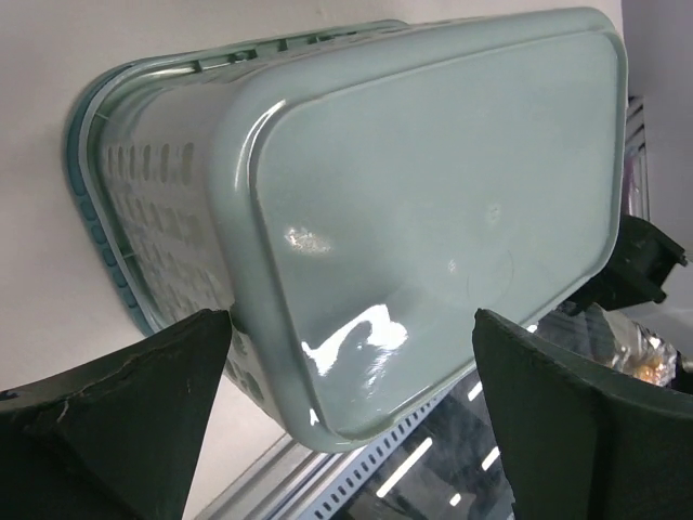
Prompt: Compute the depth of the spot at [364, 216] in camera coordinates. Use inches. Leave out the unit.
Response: 6

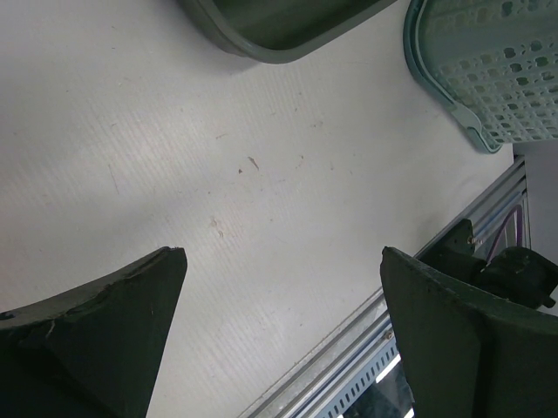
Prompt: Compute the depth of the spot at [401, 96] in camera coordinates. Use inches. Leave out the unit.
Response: 17

